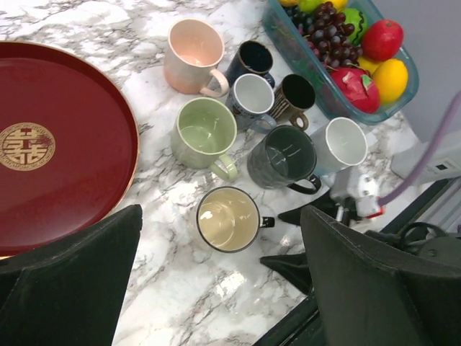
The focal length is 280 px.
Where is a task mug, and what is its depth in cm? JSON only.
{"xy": [194, 54], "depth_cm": 48.0}
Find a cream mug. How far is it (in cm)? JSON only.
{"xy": [226, 221], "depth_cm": 45.4}
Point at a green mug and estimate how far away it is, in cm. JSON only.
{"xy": [204, 133], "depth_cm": 48.6}
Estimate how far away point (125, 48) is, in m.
0.48
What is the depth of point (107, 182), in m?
0.41
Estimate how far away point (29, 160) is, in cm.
38.6
